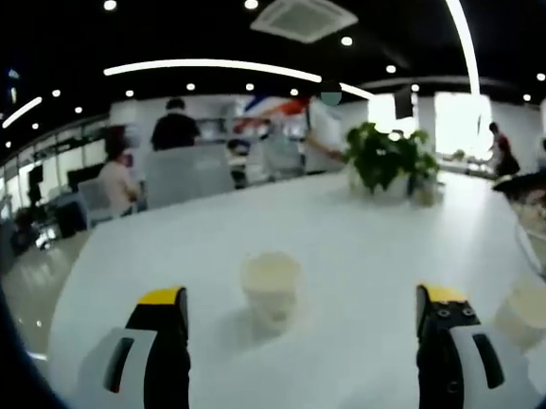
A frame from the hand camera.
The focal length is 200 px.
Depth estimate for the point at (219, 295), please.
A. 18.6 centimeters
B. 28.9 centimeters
B
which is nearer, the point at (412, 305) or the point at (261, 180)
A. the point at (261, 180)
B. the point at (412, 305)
B
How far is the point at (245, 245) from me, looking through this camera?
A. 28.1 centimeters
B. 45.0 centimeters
B
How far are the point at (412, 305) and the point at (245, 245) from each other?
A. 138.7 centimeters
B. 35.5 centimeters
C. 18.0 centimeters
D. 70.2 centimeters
B
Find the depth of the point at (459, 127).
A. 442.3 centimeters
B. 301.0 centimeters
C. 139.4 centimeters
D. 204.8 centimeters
B
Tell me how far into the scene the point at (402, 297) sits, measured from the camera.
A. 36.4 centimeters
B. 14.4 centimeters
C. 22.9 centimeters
C
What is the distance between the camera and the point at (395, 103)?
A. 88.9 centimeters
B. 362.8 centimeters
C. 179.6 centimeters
C
